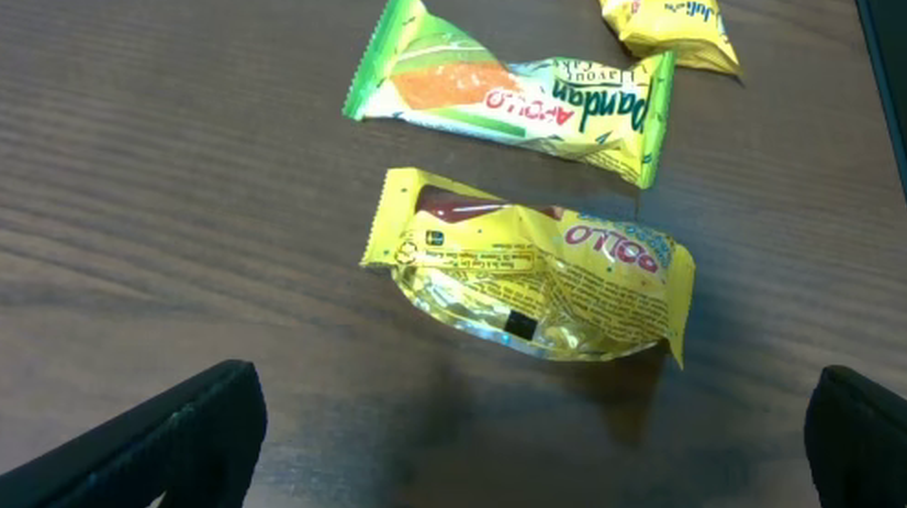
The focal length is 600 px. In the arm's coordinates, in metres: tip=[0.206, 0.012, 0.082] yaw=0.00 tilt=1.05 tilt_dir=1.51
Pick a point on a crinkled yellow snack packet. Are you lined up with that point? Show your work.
Crinkled yellow snack packet: at (560, 283)
Going straight down, the gripper lands at: (494, 480)
Error right in the image ≈ 0.017 m
Error up in the image ≈ 0.053 m
Image right, in the arm's axes = (cos(yaw), sin(yaw)) = (cos(0.00), sin(0.00)) = (1.000, 0.000)
Image up, in the arm's axes = (-sin(yaw), cos(yaw)) = (0.000, 1.000)
Move = error right · image right + error up · image up = 0.017 · (1.000, 0.000) + 0.053 · (0.000, 1.000) = (0.017, 0.053) m
New position = tip + move = (0.206, 0.012) + (0.017, 0.053) = (0.223, 0.065) m
Length of the move = √(0.017² + 0.053²) = 0.056 m
Lined up (within 0.02 m)? 0.056 ≥ 0.02, so no
